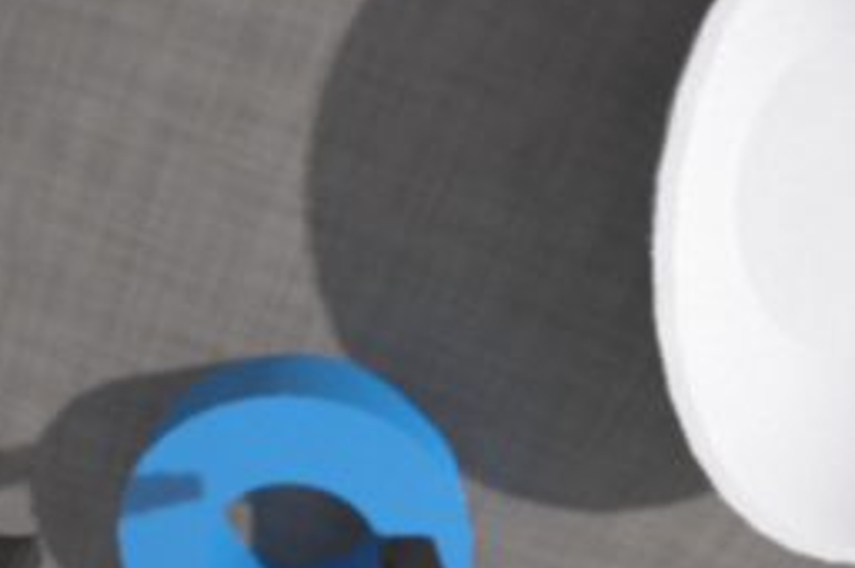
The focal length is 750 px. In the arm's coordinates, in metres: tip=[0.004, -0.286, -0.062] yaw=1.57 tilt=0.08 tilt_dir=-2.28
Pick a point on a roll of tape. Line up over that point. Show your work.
Roll of tape: pixel (272, 442)
Going straight down, the gripper lands at: (232, 453)
Error right in the image ≈ 0.006 m
Error up in the image ≈ 0.002 m
Image right, in the arm's axes = (cos(yaw), sin(yaw)) = (cos(1.57), sin(1.57)) = (0.001, 1.000)
Image up, in the arm's axes = (-sin(yaw), cos(yaw)) = (-1.000, 0.001)
Move = error right * image right + error up * image up = 0.006 * (0.001, 1.000) + 0.002 * (-1.000, 0.001) = (-0.002, 0.006) m
Goal = tip + move = (0.004, -0.286) + (-0.002, 0.006) = (0.002, -0.280) m
Distance to move = sqrt((-0.002)^2 + 0.006^2) = 0.006 m
Already lined up (within 0.02 m)? 0.006 < 0.02, so yes
